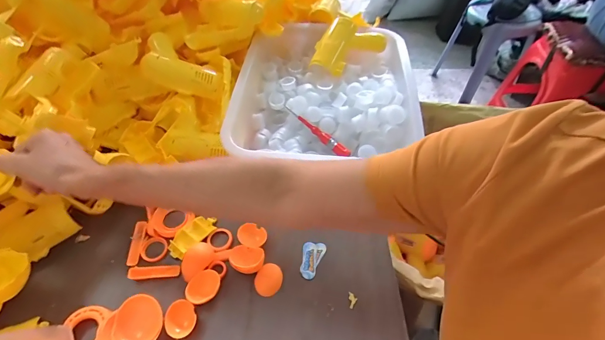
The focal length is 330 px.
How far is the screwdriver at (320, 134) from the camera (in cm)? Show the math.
Edge pixels: (284, 107), (348, 156)
Actual span parallel to the image plane ≈ 13.8 cm
Span in the image = √((348 - 284)² + (156 - 107)²) = 81 px
Distance from the camera = focal length × actual span / span in the image = 330 × 13.8 / 81 = 56.2 cm
